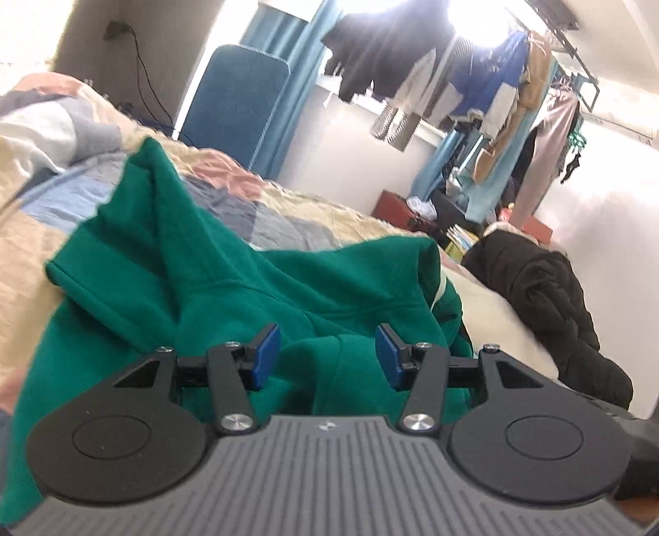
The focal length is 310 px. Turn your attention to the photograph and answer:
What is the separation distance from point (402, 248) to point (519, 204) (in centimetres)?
158.8

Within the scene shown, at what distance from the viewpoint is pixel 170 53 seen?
3.274 ft

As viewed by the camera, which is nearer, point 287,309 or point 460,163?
point 287,309

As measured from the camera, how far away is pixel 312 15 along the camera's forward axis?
161.1 centimetres

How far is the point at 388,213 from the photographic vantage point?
7.730 feet

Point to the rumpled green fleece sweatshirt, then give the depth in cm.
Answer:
[230, 288], 29.4 cm

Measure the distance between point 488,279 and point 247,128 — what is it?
1119mm

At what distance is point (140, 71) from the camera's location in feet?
3.28

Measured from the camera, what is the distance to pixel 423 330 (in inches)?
12.39

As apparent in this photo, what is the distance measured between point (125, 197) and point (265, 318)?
22.7 cm

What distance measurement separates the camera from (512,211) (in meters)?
1.57

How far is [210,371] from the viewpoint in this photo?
0.08 m

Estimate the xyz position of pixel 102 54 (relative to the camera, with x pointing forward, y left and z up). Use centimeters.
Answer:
(84.5, 99.5, 90.8)

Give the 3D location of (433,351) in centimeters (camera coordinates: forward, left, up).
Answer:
(9.7, -3.6, -3.1)

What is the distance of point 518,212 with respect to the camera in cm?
153.4

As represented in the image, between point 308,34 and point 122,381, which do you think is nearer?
point 122,381

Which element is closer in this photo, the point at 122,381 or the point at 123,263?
the point at 122,381

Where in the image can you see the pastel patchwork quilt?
[61,193]

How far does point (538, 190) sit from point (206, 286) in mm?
1811
